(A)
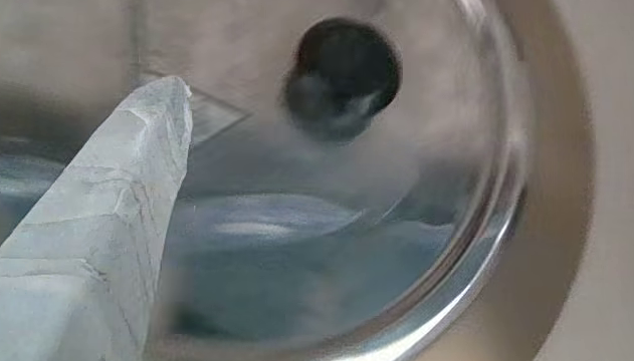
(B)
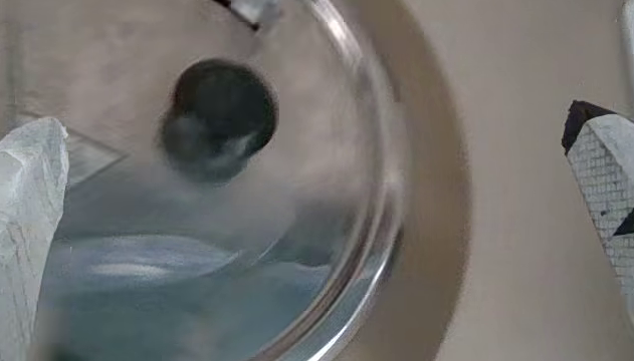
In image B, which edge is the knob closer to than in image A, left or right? Left.
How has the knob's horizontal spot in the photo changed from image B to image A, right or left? Right.
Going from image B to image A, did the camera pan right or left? Left.
